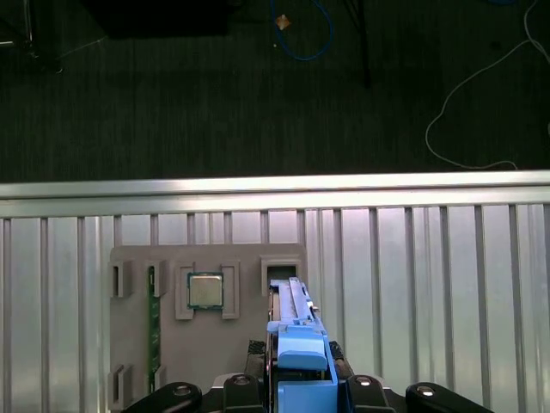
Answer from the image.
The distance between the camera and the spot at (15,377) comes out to 36 cm.
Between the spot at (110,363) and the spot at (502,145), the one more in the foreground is the spot at (110,363).
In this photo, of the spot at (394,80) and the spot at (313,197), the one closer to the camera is the spot at (313,197).
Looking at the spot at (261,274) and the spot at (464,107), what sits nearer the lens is the spot at (261,274).
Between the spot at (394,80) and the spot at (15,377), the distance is 129 cm.
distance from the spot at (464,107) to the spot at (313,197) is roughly 113 cm
